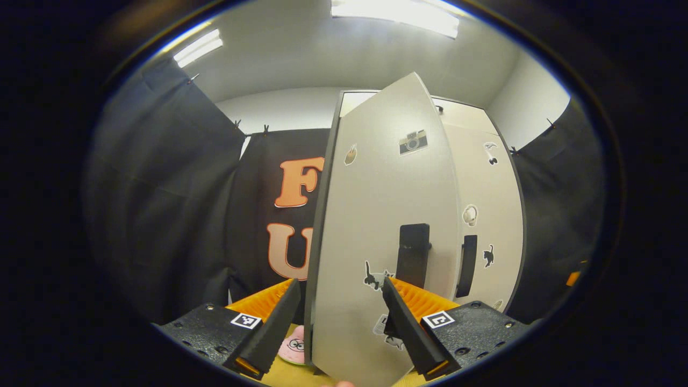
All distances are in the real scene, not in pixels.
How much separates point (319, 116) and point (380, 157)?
4.296 feet

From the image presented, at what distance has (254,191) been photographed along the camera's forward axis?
2.690ft

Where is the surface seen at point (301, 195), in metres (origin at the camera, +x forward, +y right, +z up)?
(0.790, -0.196, 0.000)

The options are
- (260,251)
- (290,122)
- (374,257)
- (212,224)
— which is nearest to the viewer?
(374,257)

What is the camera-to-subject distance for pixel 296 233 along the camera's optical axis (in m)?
0.748

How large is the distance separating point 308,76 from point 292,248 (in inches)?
74.58

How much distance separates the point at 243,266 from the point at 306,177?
0.611 meters

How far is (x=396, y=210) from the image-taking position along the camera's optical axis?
0.203m

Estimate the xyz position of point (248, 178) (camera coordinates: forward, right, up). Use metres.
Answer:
(0.839, -0.521, 0.107)

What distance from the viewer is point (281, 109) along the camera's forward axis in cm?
143.7

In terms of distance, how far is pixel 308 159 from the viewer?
846 millimetres

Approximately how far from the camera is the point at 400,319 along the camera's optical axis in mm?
78

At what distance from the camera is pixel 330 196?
300 mm

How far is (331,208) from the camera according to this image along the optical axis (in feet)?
0.942

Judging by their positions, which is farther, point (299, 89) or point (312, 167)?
point (299, 89)

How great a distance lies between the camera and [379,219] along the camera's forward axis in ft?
0.711

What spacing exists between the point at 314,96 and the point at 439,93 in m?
1.357

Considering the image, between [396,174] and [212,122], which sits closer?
[396,174]

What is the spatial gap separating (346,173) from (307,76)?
1.877m

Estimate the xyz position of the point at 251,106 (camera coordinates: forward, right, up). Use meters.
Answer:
(1.517, -1.043, 1.160)

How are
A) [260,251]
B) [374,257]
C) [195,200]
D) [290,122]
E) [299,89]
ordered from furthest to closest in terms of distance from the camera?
[299,89]
[290,122]
[260,251]
[195,200]
[374,257]

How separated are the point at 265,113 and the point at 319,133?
990 mm

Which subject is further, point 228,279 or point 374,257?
point 228,279
